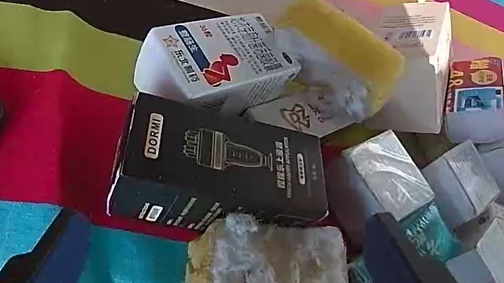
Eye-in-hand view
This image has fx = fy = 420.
The yellow sponge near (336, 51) gets reached by a sideways scan starting at the image centre if the scan goes which way, left or right? -> right
If the yellow sponge must end up exactly halfway across the photo, which way does it travel, left or right? -> left
